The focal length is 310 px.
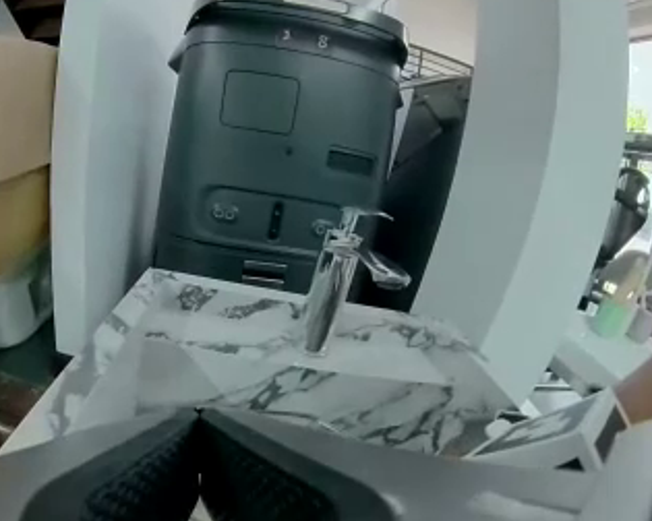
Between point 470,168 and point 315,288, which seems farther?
point 470,168

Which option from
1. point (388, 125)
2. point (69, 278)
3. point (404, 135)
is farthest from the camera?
point (404, 135)

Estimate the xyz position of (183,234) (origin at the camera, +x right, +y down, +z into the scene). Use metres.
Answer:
(-0.329, -0.063, 0.678)

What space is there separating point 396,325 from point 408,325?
0.02 meters

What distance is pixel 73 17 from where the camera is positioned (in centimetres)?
39.2

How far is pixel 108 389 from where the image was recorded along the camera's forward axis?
0.19 metres

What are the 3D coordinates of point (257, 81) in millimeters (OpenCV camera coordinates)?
(-123, -385, 610)

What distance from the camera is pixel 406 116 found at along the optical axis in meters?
1.08

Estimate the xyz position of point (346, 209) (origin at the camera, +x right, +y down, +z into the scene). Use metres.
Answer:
(0.023, -0.054, 0.348)

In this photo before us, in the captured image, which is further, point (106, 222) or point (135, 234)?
point (135, 234)

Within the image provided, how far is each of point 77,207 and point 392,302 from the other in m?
0.83

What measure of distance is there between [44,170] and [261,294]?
555 millimetres

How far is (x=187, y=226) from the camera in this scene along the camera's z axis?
67.3 cm

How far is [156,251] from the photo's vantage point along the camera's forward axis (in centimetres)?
71.5

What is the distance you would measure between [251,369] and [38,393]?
0.74 m

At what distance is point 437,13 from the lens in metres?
4.08

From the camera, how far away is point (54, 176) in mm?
479

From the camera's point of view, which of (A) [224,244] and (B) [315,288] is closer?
(B) [315,288]

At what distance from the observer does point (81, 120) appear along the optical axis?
0.46 metres

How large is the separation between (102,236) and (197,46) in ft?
1.69

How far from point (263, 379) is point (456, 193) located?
57.0 centimetres

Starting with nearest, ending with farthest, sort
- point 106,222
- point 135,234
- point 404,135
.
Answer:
point 106,222 → point 135,234 → point 404,135

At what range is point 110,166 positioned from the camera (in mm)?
601
